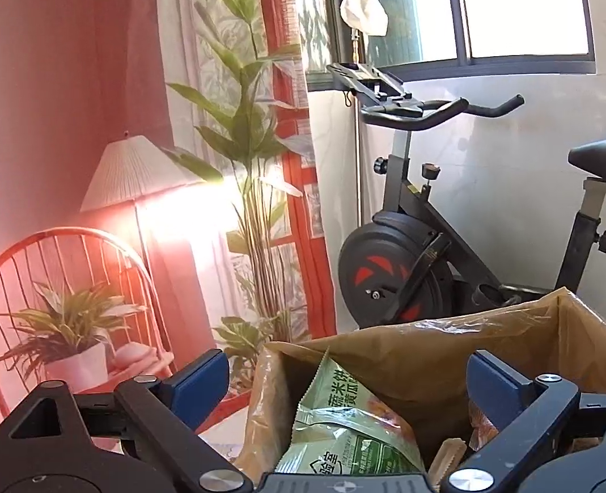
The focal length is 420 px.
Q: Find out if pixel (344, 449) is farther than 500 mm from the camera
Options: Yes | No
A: No
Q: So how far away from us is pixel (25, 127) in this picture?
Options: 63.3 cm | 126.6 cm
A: 63.3 cm
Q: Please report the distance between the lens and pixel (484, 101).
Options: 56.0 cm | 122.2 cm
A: 122.2 cm
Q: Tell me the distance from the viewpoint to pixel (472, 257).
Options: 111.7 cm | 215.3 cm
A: 111.7 cm
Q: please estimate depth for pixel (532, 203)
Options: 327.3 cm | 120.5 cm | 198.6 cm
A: 120.5 cm
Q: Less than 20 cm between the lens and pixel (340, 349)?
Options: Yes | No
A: No
